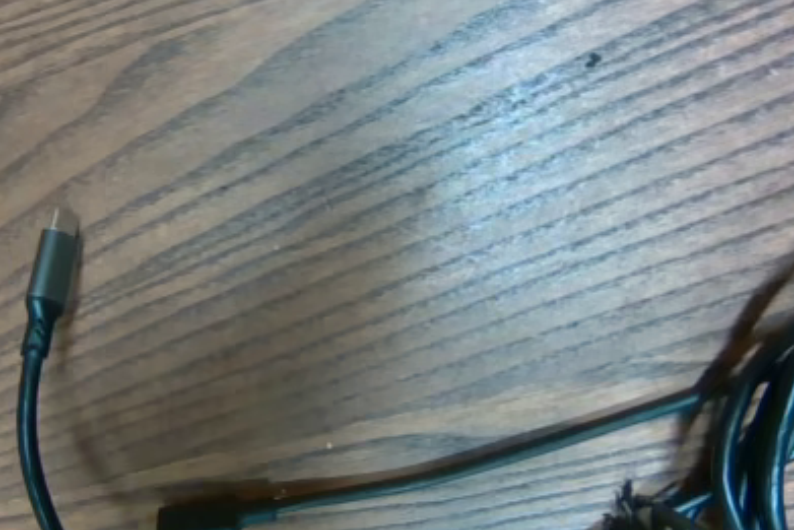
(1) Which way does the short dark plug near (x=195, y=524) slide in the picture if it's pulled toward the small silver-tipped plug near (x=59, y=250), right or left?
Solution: left
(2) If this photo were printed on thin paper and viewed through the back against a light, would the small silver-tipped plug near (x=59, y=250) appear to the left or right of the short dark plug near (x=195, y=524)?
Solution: right
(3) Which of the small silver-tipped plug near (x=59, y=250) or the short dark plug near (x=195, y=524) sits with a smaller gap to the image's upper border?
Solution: the small silver-tipped plug
